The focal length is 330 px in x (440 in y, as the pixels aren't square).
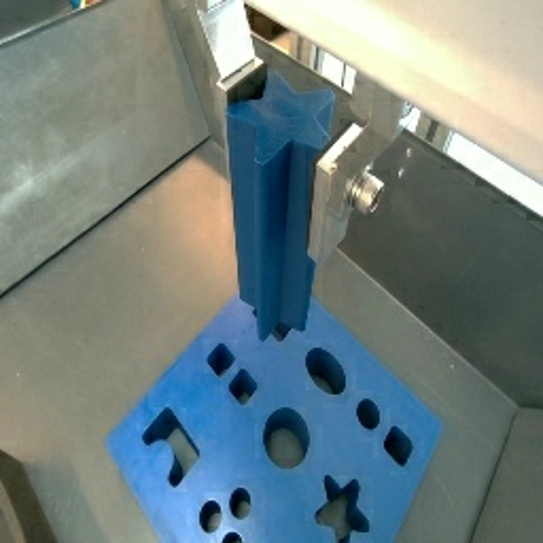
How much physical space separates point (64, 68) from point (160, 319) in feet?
0.924

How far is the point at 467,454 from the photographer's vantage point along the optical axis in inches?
14.16

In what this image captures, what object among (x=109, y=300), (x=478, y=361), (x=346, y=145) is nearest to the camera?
(x=346, y=145)

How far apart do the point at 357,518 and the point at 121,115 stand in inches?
19.46

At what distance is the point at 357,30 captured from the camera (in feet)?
0.252

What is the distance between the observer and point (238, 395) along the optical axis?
369mm

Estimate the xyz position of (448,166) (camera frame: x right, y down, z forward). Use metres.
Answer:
(0.181, -0.078, 0.324)

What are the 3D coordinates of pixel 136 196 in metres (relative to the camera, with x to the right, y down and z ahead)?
(-0.204, -0.090, 0.524)

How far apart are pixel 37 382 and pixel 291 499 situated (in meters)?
0.310

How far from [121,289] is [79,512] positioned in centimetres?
20.1

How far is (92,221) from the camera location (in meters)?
0.490

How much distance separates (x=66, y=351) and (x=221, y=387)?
210mm

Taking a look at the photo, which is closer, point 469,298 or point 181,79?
point 469,298

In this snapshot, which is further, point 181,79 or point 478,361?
point 181,79

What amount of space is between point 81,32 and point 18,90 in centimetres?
9.9

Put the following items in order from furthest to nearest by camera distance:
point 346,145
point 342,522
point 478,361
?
point 478,361, point 342,522, point 346,145

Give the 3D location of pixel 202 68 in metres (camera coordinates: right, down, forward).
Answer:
(-0.100, -0.241, 0.522)

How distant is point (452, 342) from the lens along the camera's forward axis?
41.4cm

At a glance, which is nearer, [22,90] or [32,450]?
[32,450]

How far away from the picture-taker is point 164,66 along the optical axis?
1.704ft

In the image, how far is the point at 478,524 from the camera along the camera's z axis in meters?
0.324

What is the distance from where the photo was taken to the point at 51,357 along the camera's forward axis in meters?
0.398

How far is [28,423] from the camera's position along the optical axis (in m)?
0.363
